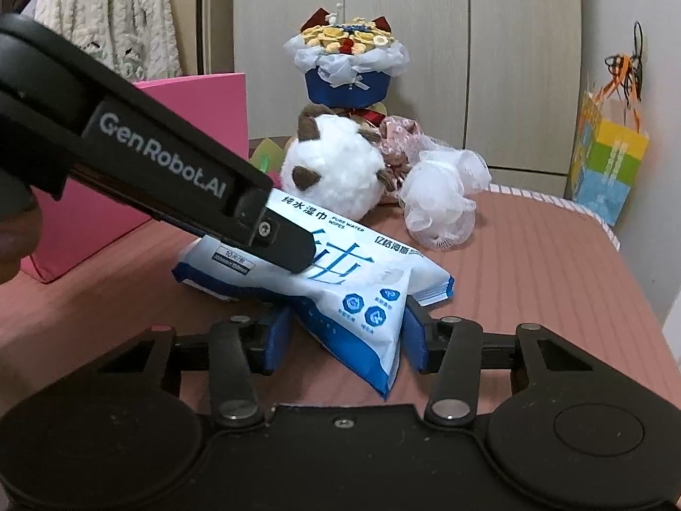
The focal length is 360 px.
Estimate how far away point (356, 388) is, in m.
0.133
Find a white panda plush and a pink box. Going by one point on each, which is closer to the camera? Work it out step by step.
White panda plush: pixel (334, 168), depth ≈ 24.1 cm
Pink box: pixel (84, 223), depth ≈ 20.9 cm
Depths: 20.9 < 24.1
Closer: pink box
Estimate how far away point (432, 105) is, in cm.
96.3
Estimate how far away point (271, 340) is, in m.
0.099
